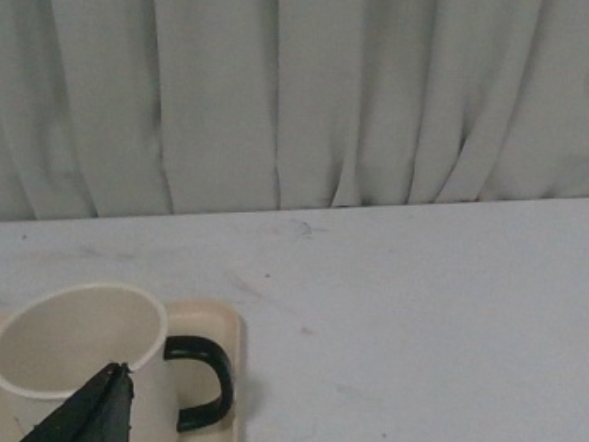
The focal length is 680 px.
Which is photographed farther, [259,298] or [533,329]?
[259,298]

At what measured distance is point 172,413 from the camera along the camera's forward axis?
0.393 meters

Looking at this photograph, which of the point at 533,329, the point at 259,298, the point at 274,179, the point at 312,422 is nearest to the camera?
the point at 312,422

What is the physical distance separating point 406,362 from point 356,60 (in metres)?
0.235

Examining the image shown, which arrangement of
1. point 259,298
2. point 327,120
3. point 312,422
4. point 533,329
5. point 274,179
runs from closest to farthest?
point 312,422
point 533,329
point 259,298
point 327,120
point 274,179

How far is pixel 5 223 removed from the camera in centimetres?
65.0

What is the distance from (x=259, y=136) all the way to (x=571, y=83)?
266mm

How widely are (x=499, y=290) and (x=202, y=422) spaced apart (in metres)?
0.258

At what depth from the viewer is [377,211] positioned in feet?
2.097

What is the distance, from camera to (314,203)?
640 millimetres

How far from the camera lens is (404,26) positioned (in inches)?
21.09

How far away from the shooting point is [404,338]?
0.491 meters

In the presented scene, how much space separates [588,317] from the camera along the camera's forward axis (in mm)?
500

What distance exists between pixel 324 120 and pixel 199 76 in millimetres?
109

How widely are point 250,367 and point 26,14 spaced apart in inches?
12.21

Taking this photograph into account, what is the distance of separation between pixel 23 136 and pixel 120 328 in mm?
236

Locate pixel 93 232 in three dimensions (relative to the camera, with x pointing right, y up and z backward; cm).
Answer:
(-18.2, -1.0, -62.8)

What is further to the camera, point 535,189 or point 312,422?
point 535,189

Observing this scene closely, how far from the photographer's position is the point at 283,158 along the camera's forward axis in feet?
1.959

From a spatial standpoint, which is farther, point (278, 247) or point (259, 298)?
point (278, 247)

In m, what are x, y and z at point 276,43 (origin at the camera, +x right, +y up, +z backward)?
(-0.014, 0.139, -0.536)

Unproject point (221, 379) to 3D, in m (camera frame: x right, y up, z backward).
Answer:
(-0.041, -0.089, -0.387)

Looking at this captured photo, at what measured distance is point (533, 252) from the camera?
22.52 inches
